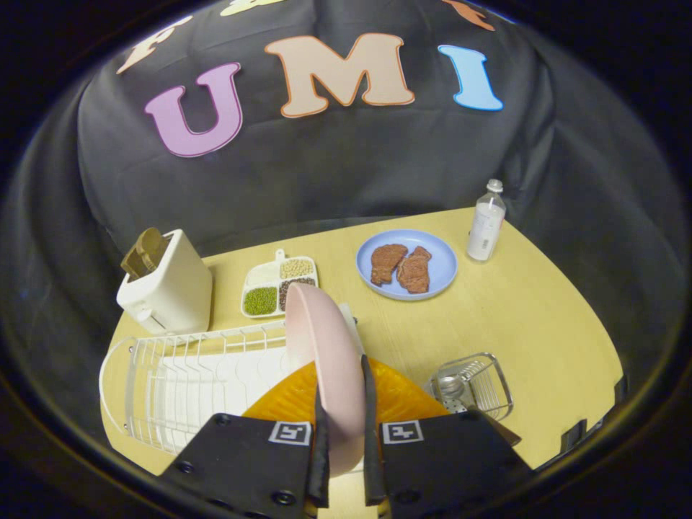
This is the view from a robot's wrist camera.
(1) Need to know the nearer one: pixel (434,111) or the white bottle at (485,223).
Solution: the white bottle at (485,223)
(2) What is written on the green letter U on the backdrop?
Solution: The letter U is purple, not green, and nothing is written on it.
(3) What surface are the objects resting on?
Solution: They are on a light yellowish wood-look table in front of a dark cloth.
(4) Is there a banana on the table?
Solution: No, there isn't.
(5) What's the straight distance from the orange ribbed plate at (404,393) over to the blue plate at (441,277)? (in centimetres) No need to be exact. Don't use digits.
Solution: thirty-six centimetres
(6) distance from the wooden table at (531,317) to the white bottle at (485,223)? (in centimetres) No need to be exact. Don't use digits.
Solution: twenty-two centimetres
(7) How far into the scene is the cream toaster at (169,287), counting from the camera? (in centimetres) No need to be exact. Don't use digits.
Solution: twenty-nine centimetres
